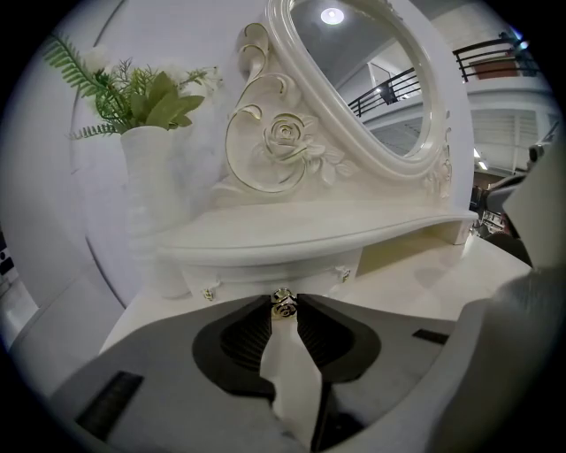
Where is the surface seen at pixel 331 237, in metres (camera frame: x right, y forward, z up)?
(0.033, 0.087, -0.007)

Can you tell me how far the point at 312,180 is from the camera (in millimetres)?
204

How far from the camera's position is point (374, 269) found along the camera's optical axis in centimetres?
17.2

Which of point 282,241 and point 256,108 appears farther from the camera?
point 256,108

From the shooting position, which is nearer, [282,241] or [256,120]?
[282,241]

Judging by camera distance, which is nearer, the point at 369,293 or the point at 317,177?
the point at 369,293

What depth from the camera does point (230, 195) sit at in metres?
0.189

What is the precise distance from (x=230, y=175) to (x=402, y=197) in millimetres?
368

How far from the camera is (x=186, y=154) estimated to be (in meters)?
0.179

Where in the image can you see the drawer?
[256, 275]

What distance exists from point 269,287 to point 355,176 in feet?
0.749

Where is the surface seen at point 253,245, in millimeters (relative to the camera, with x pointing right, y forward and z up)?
(-18, 79, -12)

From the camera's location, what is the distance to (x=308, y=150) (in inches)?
7.26

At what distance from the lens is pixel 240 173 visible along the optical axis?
178mm

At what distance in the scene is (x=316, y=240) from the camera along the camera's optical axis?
0.084 meters

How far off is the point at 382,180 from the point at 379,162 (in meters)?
0.043

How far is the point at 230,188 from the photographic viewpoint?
185mm

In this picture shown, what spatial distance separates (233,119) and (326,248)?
0.656ft
